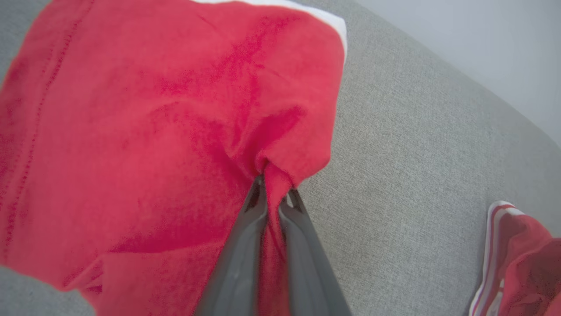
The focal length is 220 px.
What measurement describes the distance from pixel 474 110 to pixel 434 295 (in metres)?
0.193

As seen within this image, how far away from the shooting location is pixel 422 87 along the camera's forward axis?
0.685 ft

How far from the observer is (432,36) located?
34.3cm

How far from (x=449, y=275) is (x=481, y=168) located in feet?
0.361

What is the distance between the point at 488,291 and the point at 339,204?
0.144 metres

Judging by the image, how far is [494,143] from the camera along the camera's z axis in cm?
21.6

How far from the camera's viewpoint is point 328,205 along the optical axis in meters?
0.158

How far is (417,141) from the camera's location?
7.47 inches

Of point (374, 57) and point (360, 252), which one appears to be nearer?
point (360, 252)

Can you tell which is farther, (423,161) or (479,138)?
(479,138)

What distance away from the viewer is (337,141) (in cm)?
17.1

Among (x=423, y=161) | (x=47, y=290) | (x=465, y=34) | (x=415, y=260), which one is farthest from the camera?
(x=465, y=34)

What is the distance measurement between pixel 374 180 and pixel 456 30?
358 millimetres

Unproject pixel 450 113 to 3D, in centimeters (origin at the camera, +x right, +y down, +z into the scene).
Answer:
(17.0, -6.1, 21.0)

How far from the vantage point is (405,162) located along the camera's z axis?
18.1 cm

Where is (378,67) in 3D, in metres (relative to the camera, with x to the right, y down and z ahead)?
(0.093, -0.102, 0.202)

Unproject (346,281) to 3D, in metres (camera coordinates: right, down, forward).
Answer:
(0.047, 0.077, 0.152)

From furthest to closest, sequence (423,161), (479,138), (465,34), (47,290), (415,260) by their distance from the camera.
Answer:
(465,34) > (479,138) > (423,161) > (415,260) > (47,290)

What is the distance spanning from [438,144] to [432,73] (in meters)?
0.082

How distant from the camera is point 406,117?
0.633 feet

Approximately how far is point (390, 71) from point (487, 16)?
27.0cm

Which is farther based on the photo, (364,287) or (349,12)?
(349,12)

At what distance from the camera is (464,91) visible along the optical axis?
226 mm
